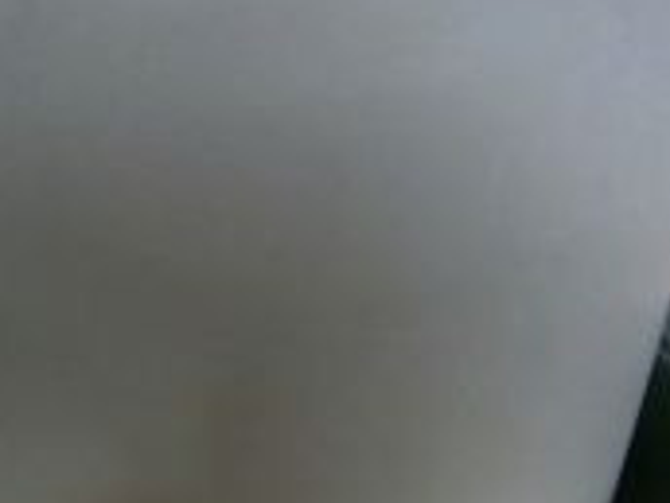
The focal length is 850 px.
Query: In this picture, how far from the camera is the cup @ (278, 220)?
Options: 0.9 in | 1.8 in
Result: 1.8 in
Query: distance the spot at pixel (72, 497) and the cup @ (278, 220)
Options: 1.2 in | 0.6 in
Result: 1.2 in
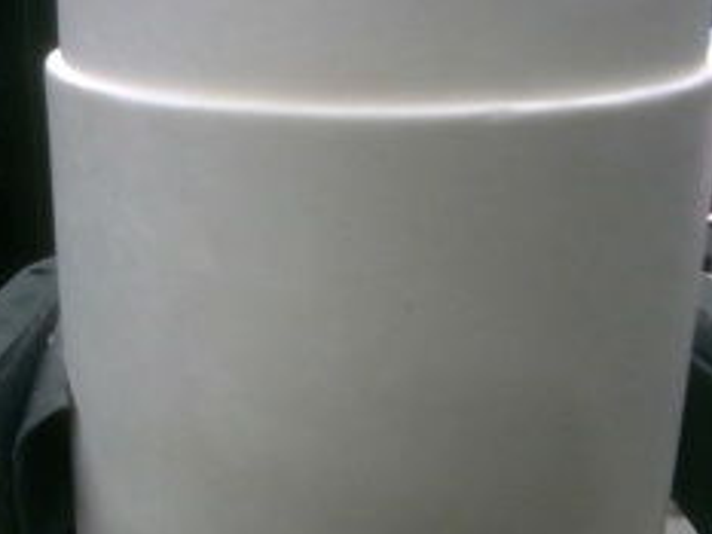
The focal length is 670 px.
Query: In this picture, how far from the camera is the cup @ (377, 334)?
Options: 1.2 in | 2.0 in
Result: 2.0 in
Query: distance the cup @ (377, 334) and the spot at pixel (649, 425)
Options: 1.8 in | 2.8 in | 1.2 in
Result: 1.2 in
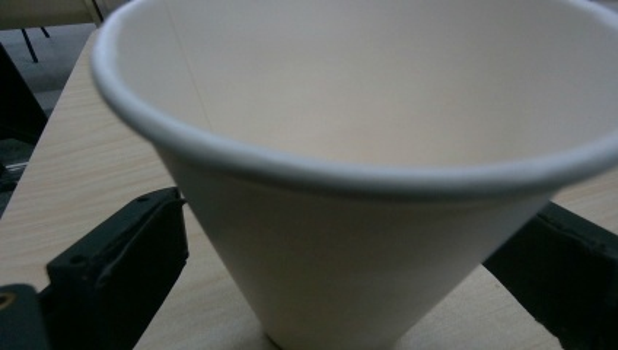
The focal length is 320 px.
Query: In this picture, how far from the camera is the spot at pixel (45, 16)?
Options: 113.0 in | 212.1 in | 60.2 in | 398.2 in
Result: 60.2 in
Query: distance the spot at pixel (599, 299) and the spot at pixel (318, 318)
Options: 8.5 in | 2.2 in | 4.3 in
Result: 2.2 in
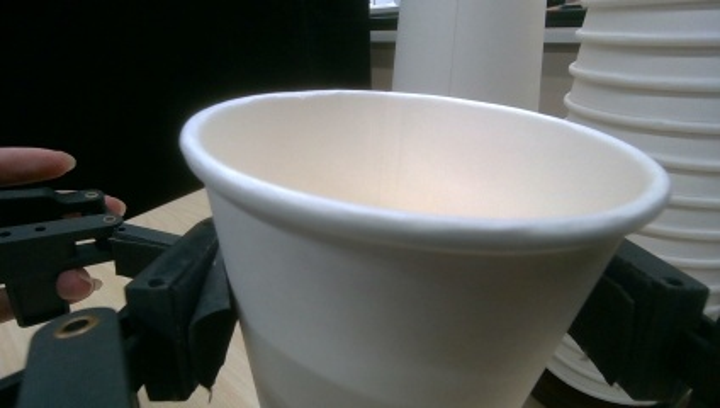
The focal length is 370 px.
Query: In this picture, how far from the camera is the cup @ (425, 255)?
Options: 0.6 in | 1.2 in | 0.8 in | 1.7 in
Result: 1.7 in
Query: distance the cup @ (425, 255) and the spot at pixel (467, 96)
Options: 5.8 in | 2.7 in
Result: 5.8 in
